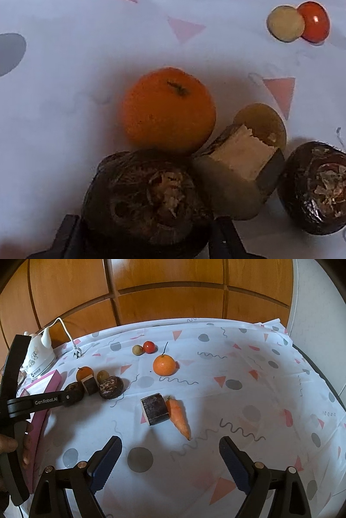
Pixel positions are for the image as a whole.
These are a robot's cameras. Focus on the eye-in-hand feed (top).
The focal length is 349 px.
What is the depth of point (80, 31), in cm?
18.7
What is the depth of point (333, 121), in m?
0.192
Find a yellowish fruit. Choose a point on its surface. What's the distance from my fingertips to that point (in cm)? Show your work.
Where the fingertips would meet: at (145, 222), depth ≈ 13.1 cm
Yellowish fruit: at (263, 121), depth ≈ 15.1 cm
Ahead = object depth - fingertip depth = 15.1 - 13.1 = 2.0 cm
Right of the fingertips ≈ 5.3 cm
Down from the fingertips ≈ -3.9 cm
Distance = sqrt(ahead^2 + right^2 + down^2) = sqrt(2.0^2 + 5.3^2 + (-3.9)^2) = 6.9 cm
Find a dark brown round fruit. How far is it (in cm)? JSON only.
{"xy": [146, 202], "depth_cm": 11.1}
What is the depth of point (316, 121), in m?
0.189
